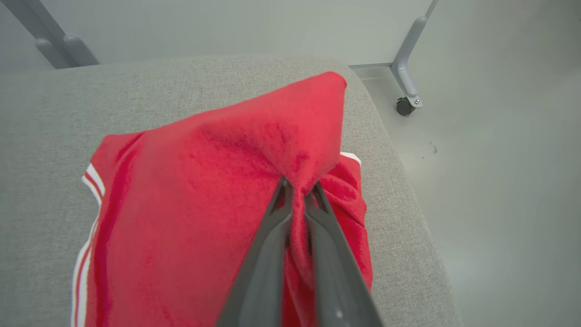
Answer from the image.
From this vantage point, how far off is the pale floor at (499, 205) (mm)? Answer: About 558mm.
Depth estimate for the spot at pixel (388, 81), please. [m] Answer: About 0.764m.
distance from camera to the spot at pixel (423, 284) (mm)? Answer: About 189mm.
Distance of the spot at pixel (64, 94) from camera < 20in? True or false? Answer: True.
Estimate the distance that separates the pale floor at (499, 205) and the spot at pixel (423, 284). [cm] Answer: About 56.6cm.
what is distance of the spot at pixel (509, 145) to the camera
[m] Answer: About 0.657m.
